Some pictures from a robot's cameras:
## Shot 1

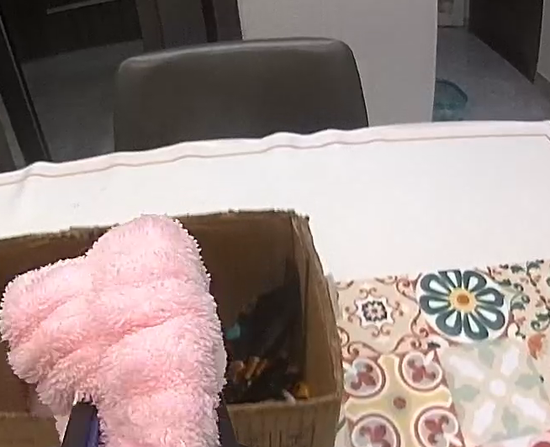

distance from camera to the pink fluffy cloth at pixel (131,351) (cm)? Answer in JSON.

{"result_cm": 9.6}

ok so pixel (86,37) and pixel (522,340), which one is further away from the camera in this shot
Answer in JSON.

{"result": "pixel (86,37)"}

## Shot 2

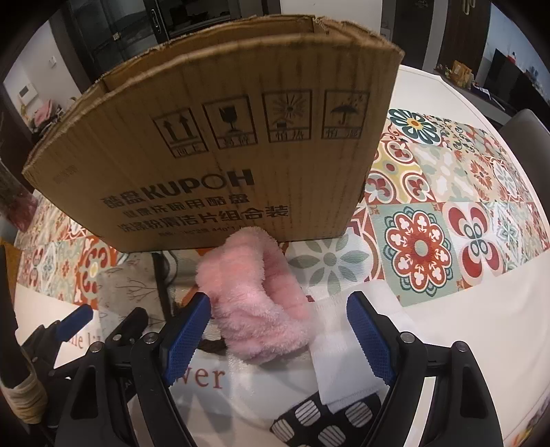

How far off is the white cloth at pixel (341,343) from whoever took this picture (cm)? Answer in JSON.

{"result_cm": 12.9}

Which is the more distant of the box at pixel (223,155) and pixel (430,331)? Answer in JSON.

{"result": "pixel (430,331)"}

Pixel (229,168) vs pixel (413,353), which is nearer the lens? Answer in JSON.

{"result": "pixel (413,353)"}

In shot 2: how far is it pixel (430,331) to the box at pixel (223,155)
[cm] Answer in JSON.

{"result_cm": 20.2}

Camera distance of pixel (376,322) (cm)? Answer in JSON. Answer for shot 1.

{"result_cm": 46.6}

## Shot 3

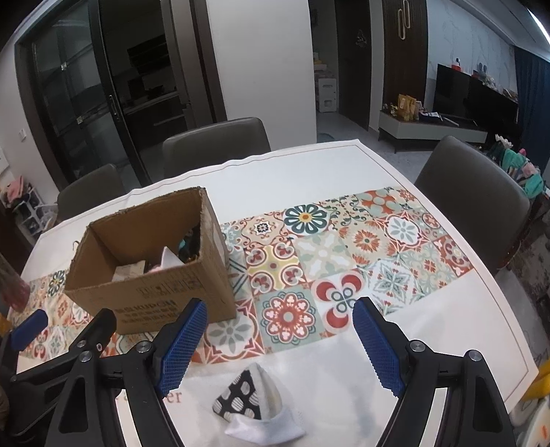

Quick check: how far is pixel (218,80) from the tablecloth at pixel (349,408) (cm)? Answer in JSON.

{"result_cm": 154.3}

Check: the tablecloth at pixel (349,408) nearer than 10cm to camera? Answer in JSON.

{"result": false}

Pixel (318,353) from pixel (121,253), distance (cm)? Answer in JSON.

{"result_cm": 39.3}

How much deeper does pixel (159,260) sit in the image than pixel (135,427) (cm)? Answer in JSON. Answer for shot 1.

{"result_cm": 2.5}

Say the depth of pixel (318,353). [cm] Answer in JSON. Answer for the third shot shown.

{"result_cm": 27.0}

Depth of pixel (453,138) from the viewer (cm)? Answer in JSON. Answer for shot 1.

{"result_cm": 73.0}

